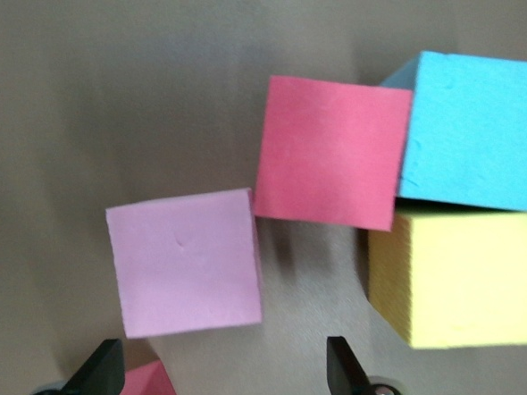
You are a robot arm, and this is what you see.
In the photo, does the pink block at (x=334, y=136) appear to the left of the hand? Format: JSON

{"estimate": false}

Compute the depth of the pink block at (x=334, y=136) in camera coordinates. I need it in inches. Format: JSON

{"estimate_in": 5.6}

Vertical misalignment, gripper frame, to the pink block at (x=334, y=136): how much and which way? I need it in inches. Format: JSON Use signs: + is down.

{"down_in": -3.7}

